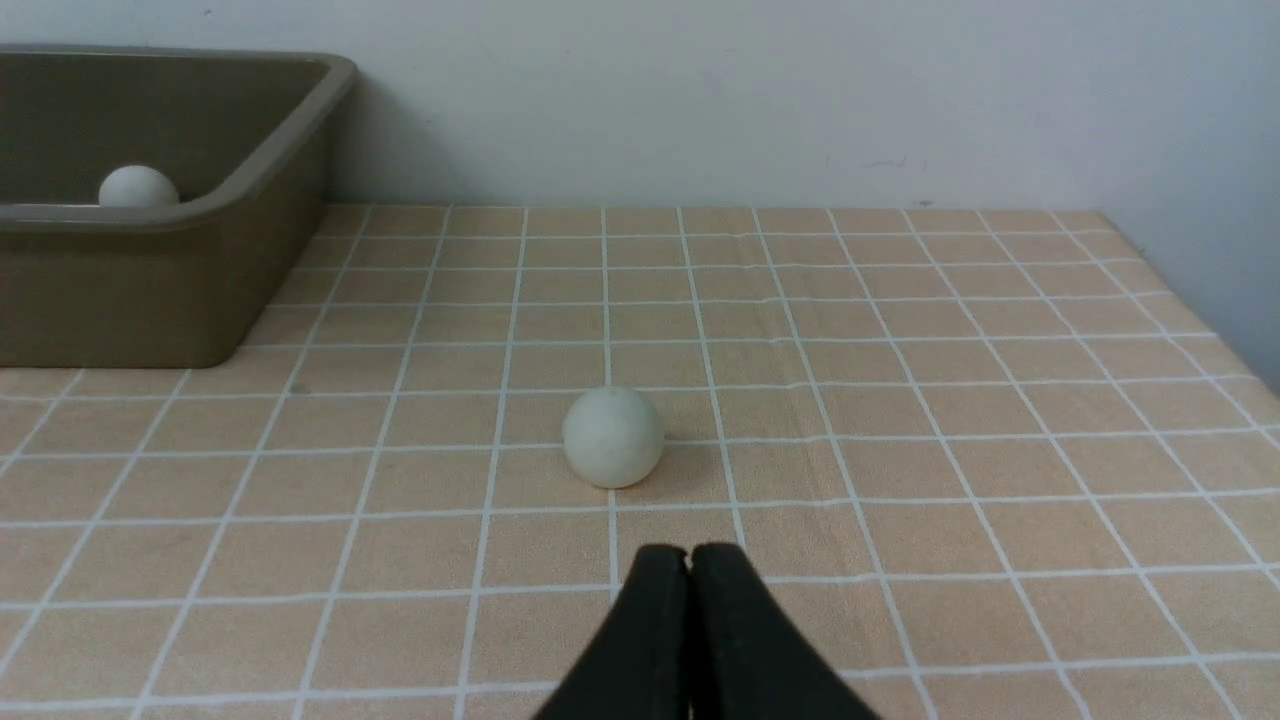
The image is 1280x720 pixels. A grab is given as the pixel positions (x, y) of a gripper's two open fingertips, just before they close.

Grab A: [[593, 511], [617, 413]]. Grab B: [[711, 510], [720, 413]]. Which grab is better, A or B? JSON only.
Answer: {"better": "A", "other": "misses"}

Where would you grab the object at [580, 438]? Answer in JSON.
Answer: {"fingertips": [[554, 446], [674, 475]]}

